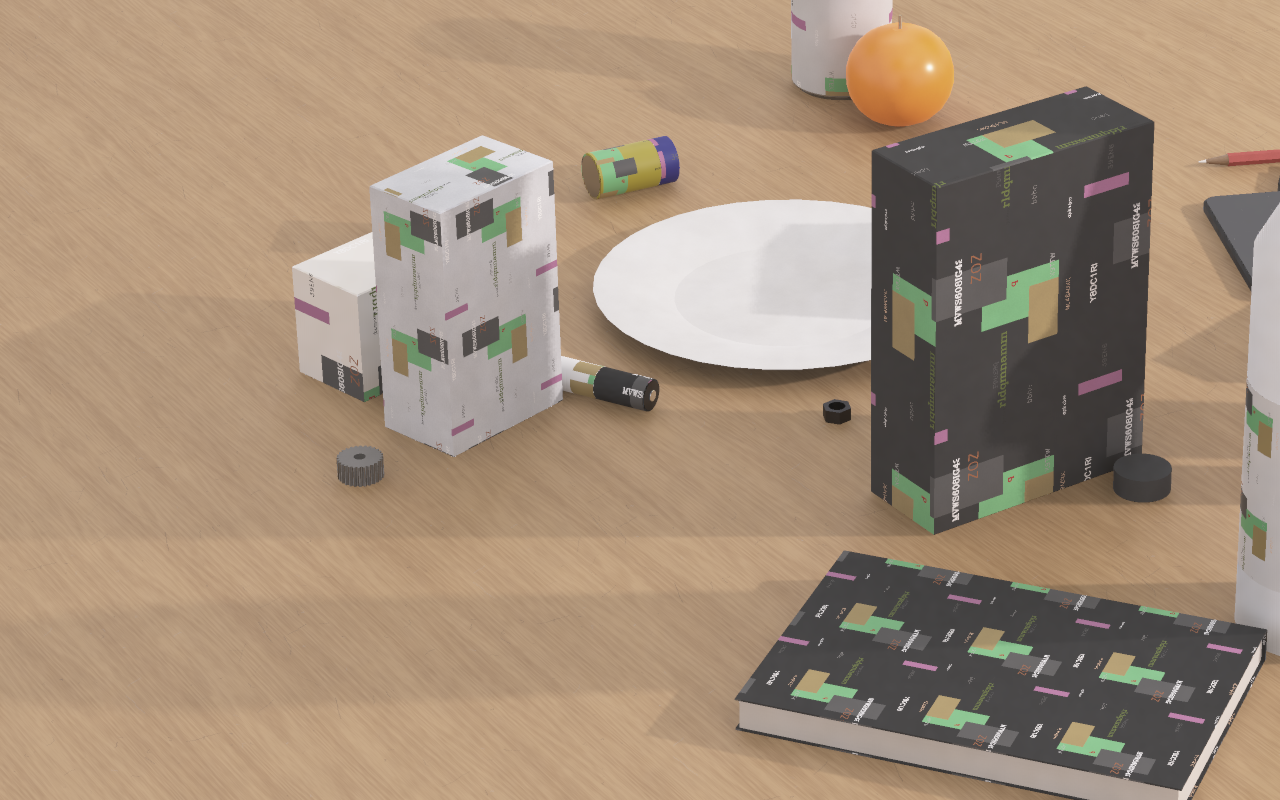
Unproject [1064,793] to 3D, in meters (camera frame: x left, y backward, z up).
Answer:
(-0.223, -2.042, -0.206)

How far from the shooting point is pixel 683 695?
2140 mm

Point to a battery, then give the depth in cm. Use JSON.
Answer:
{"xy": [630, 167], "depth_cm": 269.9}

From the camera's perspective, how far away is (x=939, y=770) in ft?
6.778

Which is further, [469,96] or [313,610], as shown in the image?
[469,96]

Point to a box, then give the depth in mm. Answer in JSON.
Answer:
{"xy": [467, 294], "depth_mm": 2349}

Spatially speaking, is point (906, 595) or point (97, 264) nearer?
point (906, 595)

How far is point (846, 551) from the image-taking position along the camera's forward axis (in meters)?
2.234

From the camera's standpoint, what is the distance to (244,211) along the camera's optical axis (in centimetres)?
270.9

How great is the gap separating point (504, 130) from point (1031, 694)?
864mm

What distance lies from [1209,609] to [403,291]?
525mm

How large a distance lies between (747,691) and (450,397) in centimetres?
35.2

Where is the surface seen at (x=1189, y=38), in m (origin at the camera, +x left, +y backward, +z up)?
(-0.414, -2.934, 0.273)

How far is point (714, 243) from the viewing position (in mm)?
2624

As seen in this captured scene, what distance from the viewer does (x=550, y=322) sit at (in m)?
2.415

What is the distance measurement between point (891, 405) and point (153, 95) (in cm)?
82.4

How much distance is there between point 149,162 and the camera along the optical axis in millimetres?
2786

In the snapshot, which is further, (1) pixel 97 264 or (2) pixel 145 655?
(1) pixel 97 264

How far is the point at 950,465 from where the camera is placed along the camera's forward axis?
7.452 feet
